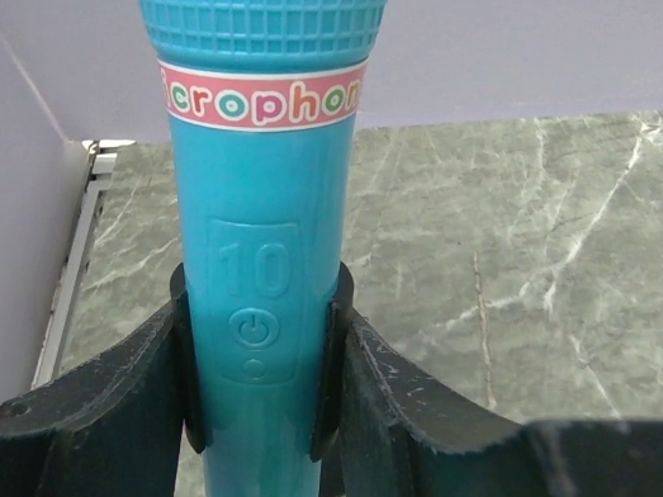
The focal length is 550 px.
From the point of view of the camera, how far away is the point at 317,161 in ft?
0.315

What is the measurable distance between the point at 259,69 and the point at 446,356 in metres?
0.291

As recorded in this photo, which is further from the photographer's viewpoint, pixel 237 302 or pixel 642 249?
pixel 642 249

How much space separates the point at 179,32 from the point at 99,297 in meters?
0.344

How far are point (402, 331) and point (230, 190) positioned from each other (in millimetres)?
276

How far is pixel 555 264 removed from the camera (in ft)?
1.221

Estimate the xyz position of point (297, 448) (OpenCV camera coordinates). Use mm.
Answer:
(-9, 49, 132)

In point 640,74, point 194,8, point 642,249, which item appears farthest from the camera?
point 640,74

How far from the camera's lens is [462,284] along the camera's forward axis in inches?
14.56

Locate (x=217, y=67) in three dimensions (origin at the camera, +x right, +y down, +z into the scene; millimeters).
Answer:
(-18, -28, 83)

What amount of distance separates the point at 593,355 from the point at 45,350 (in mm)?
368

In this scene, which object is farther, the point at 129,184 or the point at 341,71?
the point at 129,184

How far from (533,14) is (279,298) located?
337 mm

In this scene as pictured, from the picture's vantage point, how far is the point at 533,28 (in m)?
0.375

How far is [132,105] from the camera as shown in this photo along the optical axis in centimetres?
43.7

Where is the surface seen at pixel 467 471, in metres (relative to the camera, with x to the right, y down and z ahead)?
(0.011, 0.018, 0.046)

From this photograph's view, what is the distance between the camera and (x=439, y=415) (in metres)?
0.078

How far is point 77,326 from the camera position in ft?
1.223

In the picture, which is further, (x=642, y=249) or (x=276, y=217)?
(x=642, y=249)

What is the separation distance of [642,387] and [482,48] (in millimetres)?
240

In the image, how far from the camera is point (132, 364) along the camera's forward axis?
96mm

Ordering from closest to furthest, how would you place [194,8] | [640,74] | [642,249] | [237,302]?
[194,8] < [237,302] < [642,249] < [640,74]

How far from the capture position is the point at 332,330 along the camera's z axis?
12.1cm
